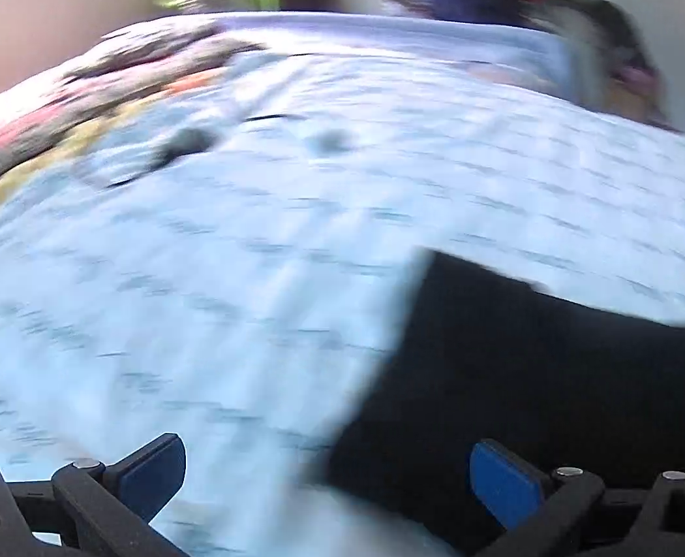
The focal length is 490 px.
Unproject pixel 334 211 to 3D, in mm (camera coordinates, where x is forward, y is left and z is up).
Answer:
(375, 6, 52)

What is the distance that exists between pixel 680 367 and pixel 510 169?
265mm

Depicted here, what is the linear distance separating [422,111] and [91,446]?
0.517 meters

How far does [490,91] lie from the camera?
0.665 meters

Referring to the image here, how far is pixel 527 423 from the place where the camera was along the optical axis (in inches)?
8.67

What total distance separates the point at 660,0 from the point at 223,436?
105.44 inches

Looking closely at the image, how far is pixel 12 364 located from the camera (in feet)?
0.804

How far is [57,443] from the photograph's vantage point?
8.22 inches

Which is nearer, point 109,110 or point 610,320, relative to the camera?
point 610,320

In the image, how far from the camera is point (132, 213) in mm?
385

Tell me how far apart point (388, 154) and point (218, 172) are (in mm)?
162

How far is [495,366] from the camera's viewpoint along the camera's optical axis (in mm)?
250

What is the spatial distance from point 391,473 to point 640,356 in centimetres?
16.5

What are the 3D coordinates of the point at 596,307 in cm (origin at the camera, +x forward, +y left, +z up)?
(28.7, -16.5, -1.6)

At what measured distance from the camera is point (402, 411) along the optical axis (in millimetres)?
231

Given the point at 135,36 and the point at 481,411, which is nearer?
the point at 481,411

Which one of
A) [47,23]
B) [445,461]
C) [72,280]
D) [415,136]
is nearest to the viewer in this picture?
[445,461]

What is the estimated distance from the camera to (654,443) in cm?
20.2

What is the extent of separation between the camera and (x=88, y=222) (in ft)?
1.245

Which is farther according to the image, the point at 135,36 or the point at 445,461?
the point at 135,36

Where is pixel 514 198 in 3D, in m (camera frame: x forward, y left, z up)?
(0.399, -0.147, 0.071)

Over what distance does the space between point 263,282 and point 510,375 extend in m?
0.161

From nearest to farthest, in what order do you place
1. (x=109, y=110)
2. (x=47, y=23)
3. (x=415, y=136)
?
(x=415, y=136) < (x=109, y=110) < (x=47, y=23)
